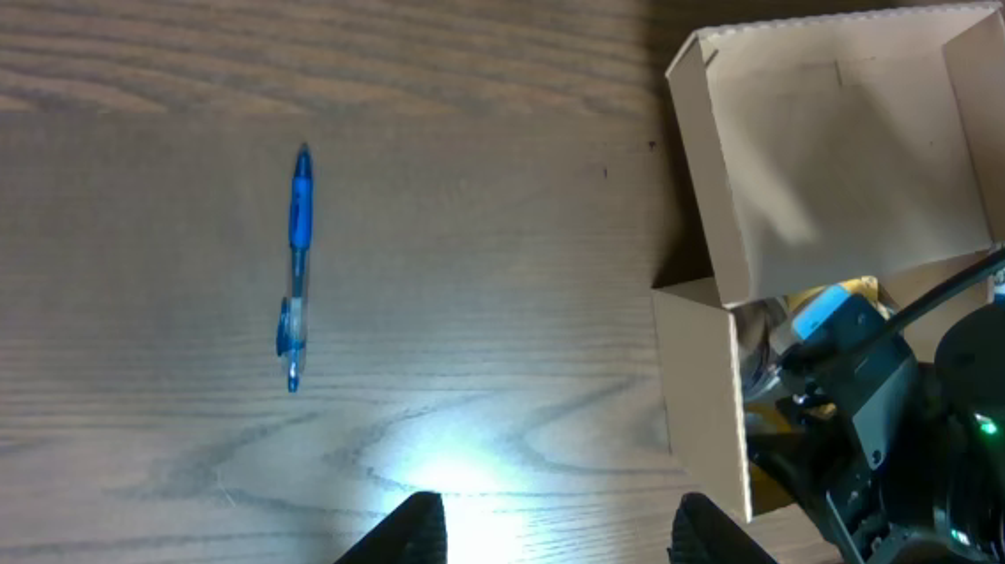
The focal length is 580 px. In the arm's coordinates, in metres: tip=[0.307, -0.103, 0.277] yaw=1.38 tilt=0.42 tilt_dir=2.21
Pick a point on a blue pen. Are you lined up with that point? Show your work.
Blue pen: pixel (292, 315)
Where the gripper would land: (424, 305)
Gap right in the image: about -0.078 m
Gap up in the image: about -0.003 m
Image right, in the arm's axes = (cos(yaw), sin(yaw)) = (cos(1.38), sin(1.38)) = (0.190, 0.982)
Image up, in the arm's axes = (-sin(yaw), cos(yaw)) = (-0.982, 0.190)
Move = gap right * image right + gap up * image up = -0.078 * (0.190, 0.982) + (-0.003) * (-0.982, 0.190) = (-0.012, -0.077) m
New position = tip + move = (0.307, -0.103) + (-0.012, -0.077) = (0.295, -0.180) m
Distance to move = sqrt((-0.012)^2 + (-0.077)^2) = 0.078 m
Lined up (within 0.02 m)? 0.078 >= 0.02, so no
